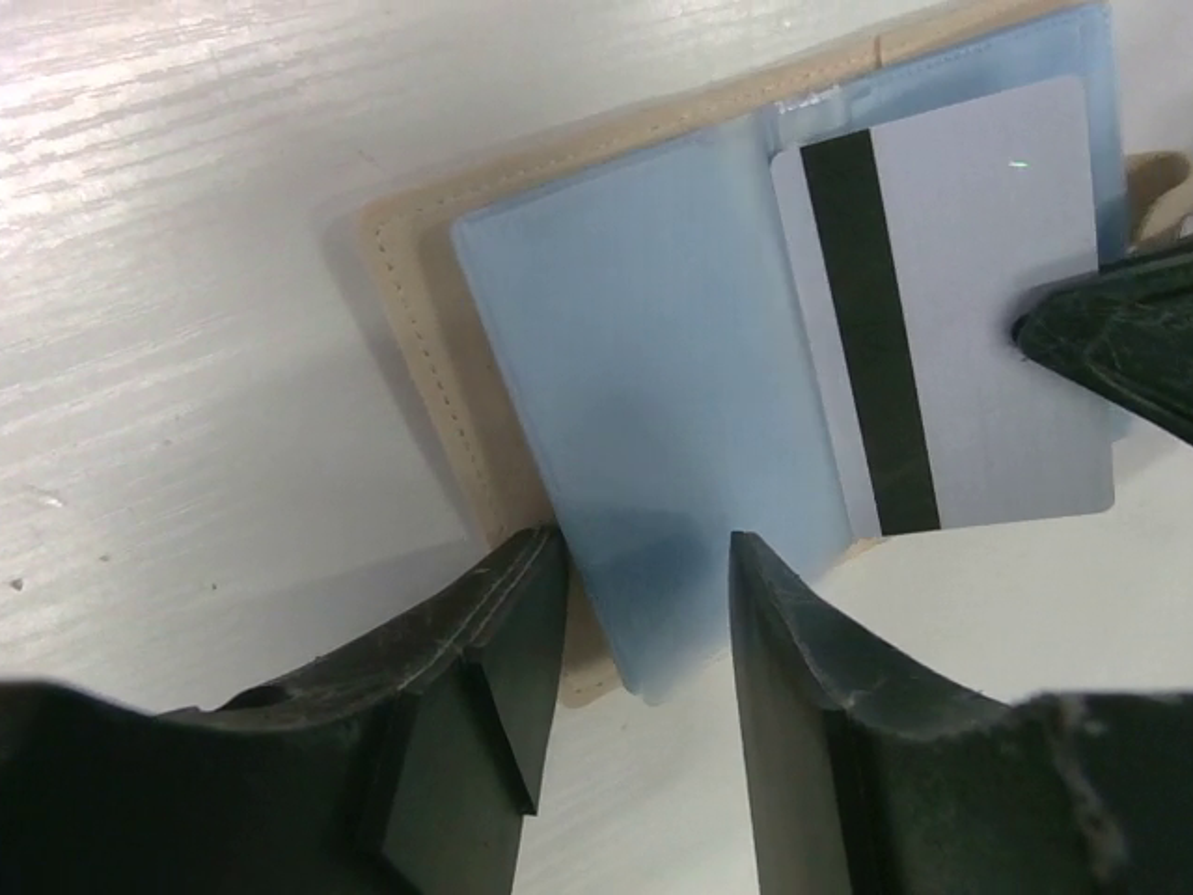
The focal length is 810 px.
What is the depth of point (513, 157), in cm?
13.2
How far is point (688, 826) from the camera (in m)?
0.190
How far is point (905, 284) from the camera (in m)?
0.154
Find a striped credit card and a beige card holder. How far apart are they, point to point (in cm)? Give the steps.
Striped credit card: at (934, 204), depth ≈ 14.9 cm
Beige card holder: at (409, 252), depth ≈ 12.9 cm
Difference in the image plane ≈ 9.2 cm
Depth difference = 14.9 - 12.9 = 2.0 cm
Straight-line distance = sqrt(difference in the image plane^2 + depth difference^2) = sqrt(9.2^2 + 2.0^2) = 9.4 cm
